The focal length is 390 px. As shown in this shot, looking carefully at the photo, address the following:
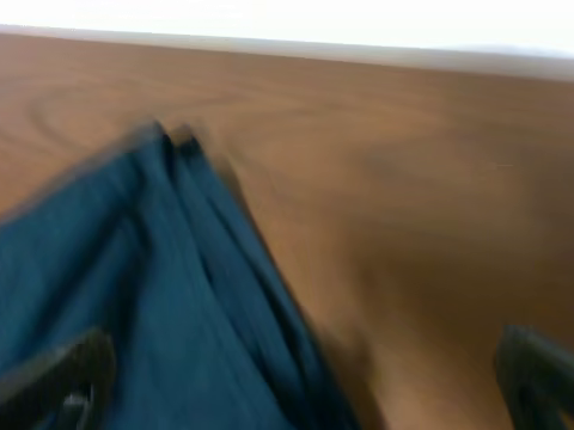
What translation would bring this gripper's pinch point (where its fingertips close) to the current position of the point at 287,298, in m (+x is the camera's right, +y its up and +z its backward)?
(-0.003, -0.013, -0.129)

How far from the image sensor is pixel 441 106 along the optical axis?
26.2 centimetres

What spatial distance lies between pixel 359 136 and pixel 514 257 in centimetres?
12.2

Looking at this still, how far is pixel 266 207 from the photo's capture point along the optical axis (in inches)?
10.14

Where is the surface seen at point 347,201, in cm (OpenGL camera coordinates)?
(3.9, 0.9, -24.6)

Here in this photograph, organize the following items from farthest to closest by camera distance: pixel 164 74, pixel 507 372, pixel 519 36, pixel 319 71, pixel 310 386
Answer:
1. pixel 164 74
2. pixel 319 71
3. pixel 519 36
4. pixel 310 386
5. pixel 507 372

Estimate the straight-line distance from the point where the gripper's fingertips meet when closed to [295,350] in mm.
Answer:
122

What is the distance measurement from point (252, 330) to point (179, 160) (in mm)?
138

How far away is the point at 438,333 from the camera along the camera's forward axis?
0.201m

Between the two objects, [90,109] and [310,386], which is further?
[90,109]

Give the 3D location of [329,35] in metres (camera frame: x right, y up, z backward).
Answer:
(0.033, 0.139, -0.297)

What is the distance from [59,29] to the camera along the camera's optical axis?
15.93 inches

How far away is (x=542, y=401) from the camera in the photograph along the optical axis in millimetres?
74

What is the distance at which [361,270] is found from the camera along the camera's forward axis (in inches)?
8.84

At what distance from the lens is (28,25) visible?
1.374ft

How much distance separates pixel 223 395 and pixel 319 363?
0.055 meters

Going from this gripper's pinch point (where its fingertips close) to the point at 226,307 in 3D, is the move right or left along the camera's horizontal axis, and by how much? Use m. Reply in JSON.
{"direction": "left", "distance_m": 0.039}

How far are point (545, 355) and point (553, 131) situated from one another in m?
0.213

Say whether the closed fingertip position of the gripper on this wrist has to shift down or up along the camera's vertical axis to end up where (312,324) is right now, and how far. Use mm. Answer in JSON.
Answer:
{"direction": "down", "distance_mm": 27}

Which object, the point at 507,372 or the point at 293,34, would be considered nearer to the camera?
the point at 507,372

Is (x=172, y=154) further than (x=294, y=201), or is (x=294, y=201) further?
(x=172, y=154)

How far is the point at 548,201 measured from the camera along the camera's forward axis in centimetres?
21.8

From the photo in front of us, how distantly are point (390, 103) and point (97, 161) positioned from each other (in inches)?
8.82

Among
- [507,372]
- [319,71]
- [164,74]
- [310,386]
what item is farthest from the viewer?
[164,74]

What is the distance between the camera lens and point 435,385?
191 mm

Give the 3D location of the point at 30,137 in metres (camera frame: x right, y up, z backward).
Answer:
(-0.220, 0.066, -0.338)

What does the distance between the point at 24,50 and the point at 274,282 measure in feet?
1.223
